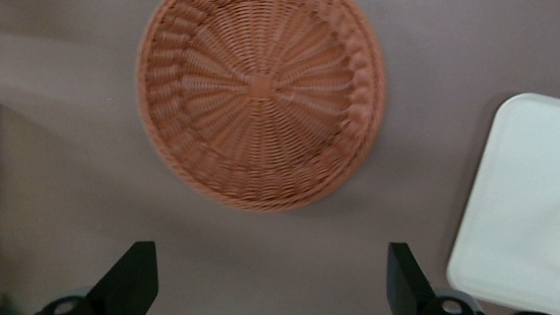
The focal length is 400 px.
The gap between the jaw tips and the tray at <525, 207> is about 43.1 centimetres.
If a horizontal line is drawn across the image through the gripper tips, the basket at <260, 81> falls above it.
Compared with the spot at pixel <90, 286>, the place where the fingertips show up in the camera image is higher.
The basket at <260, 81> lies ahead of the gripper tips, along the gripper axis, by 33.8 centimetres.
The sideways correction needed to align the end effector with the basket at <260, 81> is 4.0 centimetres to the left.
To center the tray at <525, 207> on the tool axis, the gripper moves 28.6 centimetres to the right and 10.6 centimetres down.
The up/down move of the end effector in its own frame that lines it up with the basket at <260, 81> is 4.6 centimetres up.
